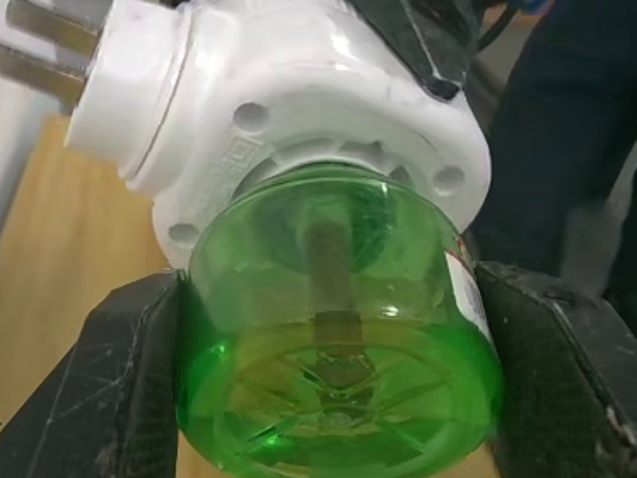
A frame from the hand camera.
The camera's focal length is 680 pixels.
Input: Find the distance between pixel <453, 419> and the camera. (Unit: cm)
Output: about 8.8 cm
Input: From the camera, how far is pixel <125, 441> (cm)?
Output: about 6.1 cm
Input: How far is pixel <373, 174> from where the picture was taken (cm)?
Output: about 9.4 cm
Input: i need the depth for pixel <598, 470>
(Unit: cm)
Output: about 6.6 cm
Input: how far away is pixel <258, 381> from the camera in this shot
(Unit: cm)
Output: about 8.2 cm
Input: I'd like the distance from the camera to pixel <352, 270>. (Unit: cm)
Output: about 8.2 cm
